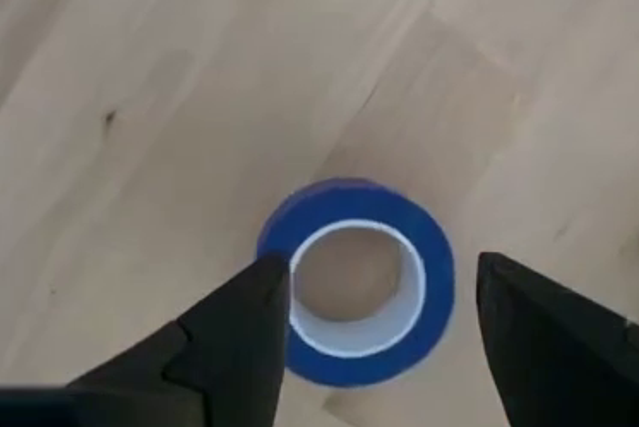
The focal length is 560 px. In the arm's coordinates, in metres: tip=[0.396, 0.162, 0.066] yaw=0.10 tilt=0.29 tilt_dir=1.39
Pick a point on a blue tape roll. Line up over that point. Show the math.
Blue tape roll: pixel (358, 283)
Spot straight below the gripper: (357, 229)
Error right in the image ≈ 0.004 m
Error up in the image ≈ -0.022 m
Image right, in the arm's axes = (cos(yaw), sin(yaw)) = (cos(0.10), sin(0.10)) = (0.995, 0.100)
Image up, in the arm's axes = (-sin(yaw), cos(yaw)) = (-0.100, 0.995)
Move = error right * image right + error up * image up = 0.004 * (0.995, 0.100) + (-0.022) * (-0.100, 0.995) = (0.006, -0.021) m
Target = tip + move = (0.396, 0.162) + (0.006, -0.021) = (0.402, 0.141) m
Distance to move = sqrt(0.006^2 + (-0.021)^2) = 0.022 m
Lined up before moving (within 0.02 m)? 0.022 >= 0.02, so no
